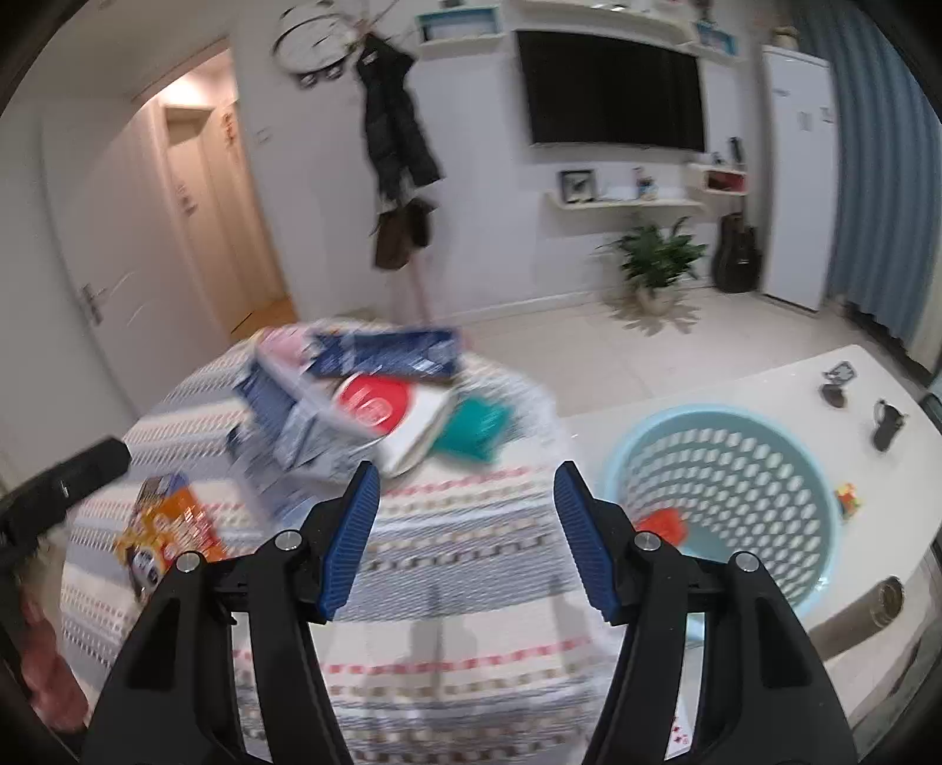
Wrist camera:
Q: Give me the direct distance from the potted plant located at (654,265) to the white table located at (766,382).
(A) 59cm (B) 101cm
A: (B) 101cm
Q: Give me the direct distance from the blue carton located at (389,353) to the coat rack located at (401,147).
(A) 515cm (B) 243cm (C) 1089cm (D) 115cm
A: (D) 115cm
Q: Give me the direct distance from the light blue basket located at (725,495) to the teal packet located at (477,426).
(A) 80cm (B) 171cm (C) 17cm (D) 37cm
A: (D) 37cm
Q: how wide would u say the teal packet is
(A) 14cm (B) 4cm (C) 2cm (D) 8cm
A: (B) 4cm
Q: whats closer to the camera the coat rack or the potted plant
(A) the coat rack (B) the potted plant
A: (A) the coat rack
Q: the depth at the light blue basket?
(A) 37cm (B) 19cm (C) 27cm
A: (A) 37cm
